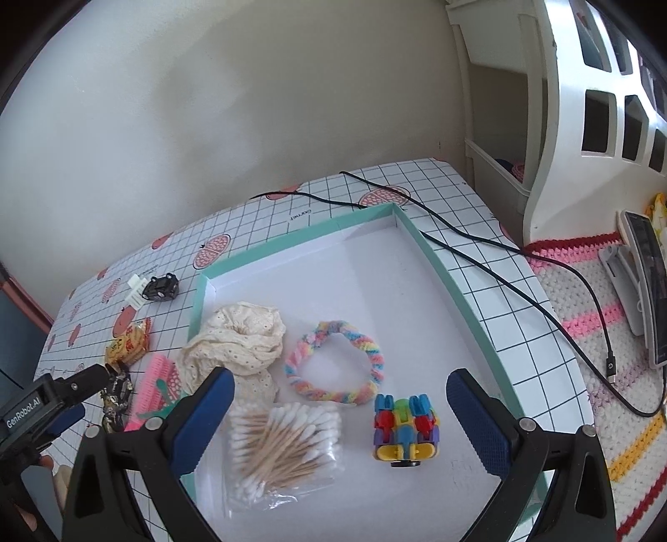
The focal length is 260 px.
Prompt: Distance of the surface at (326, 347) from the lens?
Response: roughly 0.202 metres

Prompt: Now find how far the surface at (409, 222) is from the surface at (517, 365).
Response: roughly 0.160 metres

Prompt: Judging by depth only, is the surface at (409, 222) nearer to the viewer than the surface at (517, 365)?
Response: nope

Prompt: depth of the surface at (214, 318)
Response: roughly 0.206 metres

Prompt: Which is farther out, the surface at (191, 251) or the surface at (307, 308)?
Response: the surface at (191, 251)

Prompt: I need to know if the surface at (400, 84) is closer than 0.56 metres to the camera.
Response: yep

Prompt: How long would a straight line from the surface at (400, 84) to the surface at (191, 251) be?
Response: roughly 0.460 metres

